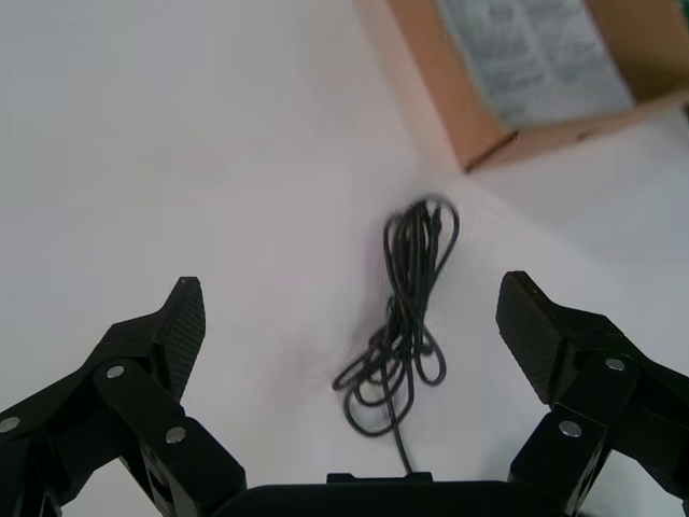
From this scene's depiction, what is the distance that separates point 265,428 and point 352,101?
0.188 m

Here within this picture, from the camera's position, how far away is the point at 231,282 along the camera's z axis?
0.751 ft

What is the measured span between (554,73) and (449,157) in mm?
121

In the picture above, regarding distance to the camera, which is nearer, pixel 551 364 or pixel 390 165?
pixel 551 364

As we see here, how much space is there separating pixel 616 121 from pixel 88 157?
1.052 feet

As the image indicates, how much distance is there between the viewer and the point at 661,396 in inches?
3.85

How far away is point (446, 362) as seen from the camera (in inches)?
10.39

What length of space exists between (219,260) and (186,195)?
3.6 centimetres

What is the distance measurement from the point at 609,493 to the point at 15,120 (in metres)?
0.384

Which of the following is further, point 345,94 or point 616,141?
point 616,141

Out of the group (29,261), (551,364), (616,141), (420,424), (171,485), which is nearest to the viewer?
(171,485)

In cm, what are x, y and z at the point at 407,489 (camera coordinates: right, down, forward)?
(0.9, 3.3, 6.7)

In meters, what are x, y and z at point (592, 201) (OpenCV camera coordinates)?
(0.173, -0.039, 0.335)

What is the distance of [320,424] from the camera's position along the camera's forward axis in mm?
230

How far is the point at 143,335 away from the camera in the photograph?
11.1 cm

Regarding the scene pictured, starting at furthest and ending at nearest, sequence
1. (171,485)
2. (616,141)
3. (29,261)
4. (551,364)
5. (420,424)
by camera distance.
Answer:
(616,141) > (420,424) > (29,261) > (551,364) > (171,485)

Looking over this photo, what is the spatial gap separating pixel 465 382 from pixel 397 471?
0.062m

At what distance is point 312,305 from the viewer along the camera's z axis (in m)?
0.242

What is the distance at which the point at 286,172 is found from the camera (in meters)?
0.253

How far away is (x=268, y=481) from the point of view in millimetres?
215

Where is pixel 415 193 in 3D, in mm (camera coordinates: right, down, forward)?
(41, -39, 281)

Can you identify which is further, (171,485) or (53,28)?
(53,28)

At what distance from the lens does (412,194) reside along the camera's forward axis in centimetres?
28.0
